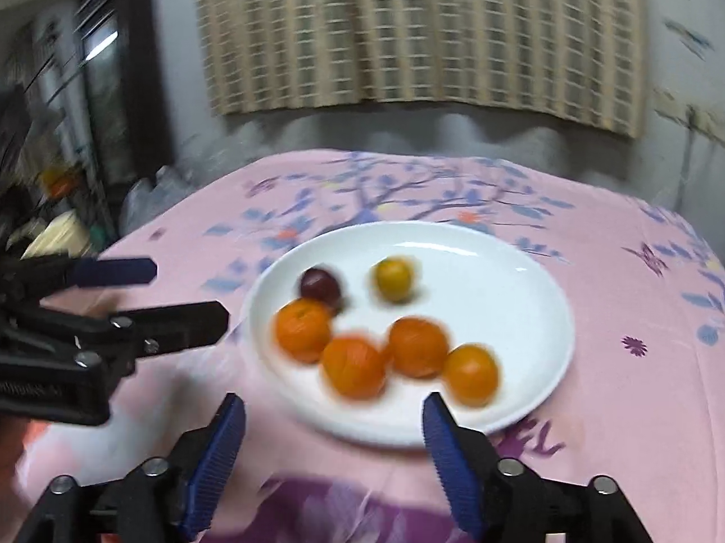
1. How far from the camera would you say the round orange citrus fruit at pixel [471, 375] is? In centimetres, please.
19.0 cm
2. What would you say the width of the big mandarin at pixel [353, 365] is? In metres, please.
0.041 m
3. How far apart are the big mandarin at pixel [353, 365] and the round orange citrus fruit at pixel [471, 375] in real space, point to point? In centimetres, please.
7.2 cm
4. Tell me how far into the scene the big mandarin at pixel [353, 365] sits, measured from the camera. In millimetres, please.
208 mm
